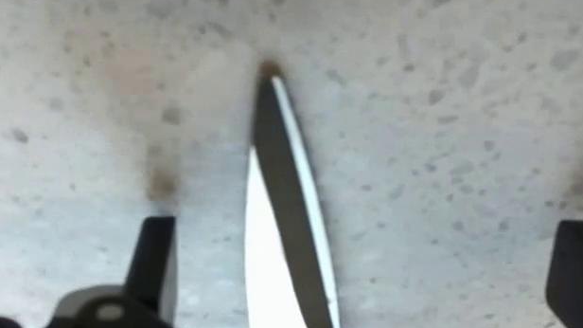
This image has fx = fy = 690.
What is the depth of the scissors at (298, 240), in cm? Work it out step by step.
Real size ≈ 2.0 cm
Opposite edges: (244, 246), (328, 238)
Size in pixels = √((328 − 244)² + (246 − 238)²) = 84 px
Distance = focal length × real size / size in pixels = 690 × 2.0 / 84 = 16.4 cm
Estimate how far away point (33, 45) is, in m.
0.127
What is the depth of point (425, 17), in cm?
12.5
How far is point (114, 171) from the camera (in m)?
0.149
